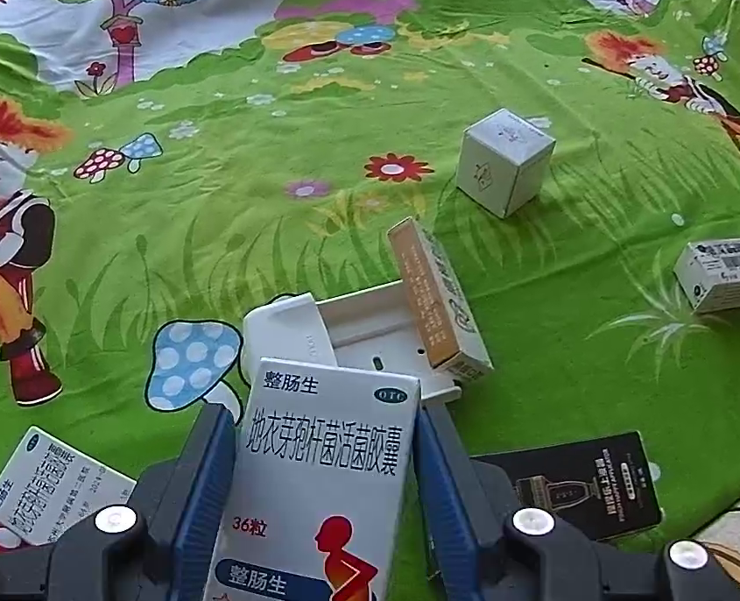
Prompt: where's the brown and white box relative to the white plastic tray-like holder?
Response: leaning in it, at its right end

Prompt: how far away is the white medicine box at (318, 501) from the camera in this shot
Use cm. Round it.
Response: ~11 cm

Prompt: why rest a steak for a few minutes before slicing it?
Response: Resting lets the juices settle back into the meat, so less runs out when you cut it.

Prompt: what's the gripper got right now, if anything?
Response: It has a white medicine box with Chinese text and a red figure on it between its jaws.

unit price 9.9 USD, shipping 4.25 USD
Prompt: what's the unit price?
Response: The unit price is 9.9 USD.

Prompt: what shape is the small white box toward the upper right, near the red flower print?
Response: roughly a cube

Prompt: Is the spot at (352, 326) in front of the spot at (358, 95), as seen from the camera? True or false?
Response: true

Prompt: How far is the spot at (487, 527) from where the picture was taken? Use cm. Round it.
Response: ~8 cm

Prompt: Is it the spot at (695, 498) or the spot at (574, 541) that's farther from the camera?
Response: the spot at (695, 498)

